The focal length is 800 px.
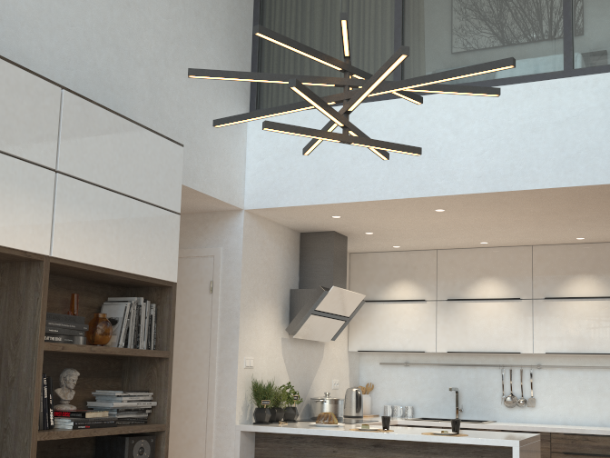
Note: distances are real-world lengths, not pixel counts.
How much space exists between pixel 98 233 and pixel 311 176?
7.04 ft

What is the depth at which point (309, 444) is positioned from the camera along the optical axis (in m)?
5.61

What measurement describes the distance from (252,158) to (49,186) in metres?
2.49

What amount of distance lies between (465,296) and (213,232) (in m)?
2.51

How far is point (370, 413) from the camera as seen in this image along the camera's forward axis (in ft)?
25.3

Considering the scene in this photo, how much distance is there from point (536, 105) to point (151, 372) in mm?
2890

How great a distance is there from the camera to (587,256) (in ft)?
22.4

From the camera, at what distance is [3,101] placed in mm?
3409

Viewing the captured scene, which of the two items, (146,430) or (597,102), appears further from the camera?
(597,102)

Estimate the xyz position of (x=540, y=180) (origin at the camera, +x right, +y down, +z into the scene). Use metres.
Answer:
(1.47, -0.30, 5.04)

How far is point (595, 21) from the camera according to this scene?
513 centimetres

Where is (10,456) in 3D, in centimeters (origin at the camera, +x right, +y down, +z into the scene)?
(-128, 99, 348)

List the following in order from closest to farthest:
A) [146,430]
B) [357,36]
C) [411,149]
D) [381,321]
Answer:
[411,149] < [146,430] < [357,36] < [381,321]

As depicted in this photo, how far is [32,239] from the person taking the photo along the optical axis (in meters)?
3.50

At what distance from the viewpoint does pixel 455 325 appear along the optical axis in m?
7.21

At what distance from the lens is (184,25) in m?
5.34

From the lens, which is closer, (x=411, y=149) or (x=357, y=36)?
(x=411, y=149)

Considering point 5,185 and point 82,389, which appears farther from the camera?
point 82,389

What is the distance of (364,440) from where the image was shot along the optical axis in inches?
214

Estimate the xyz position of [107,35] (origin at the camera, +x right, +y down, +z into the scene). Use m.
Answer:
(-1.11, -1.08, 4.61)

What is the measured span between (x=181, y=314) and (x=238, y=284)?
526mm

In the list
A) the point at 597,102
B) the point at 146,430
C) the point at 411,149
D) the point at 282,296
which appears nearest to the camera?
the point at 411,149

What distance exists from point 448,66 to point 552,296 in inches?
97.3
